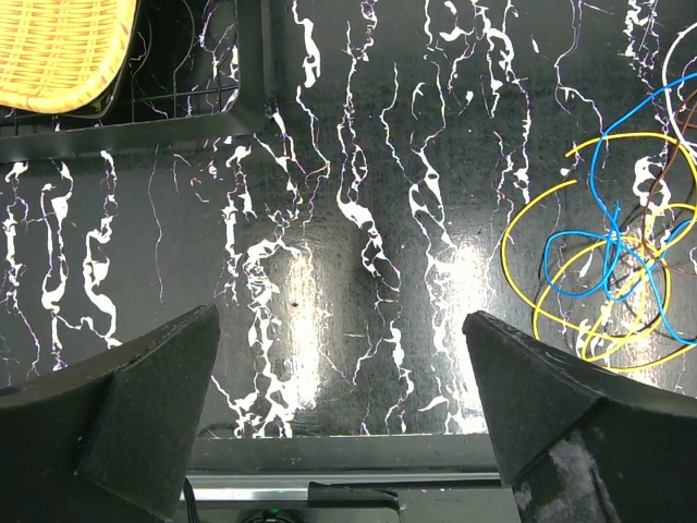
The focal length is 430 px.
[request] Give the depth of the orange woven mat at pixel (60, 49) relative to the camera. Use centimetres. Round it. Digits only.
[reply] 30
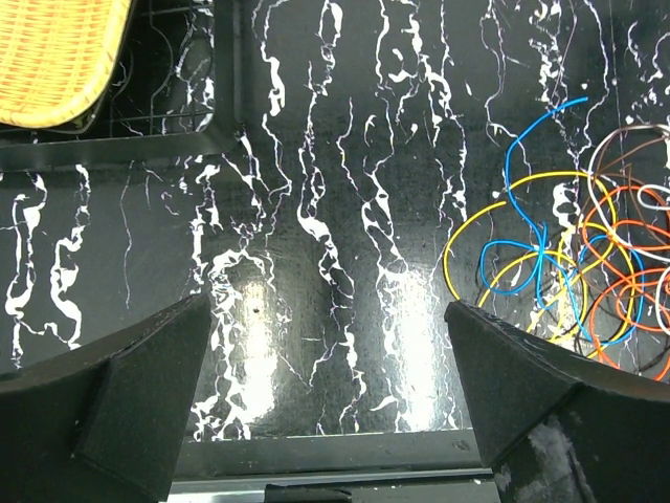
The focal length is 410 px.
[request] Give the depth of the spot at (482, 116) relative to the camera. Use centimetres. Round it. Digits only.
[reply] 35
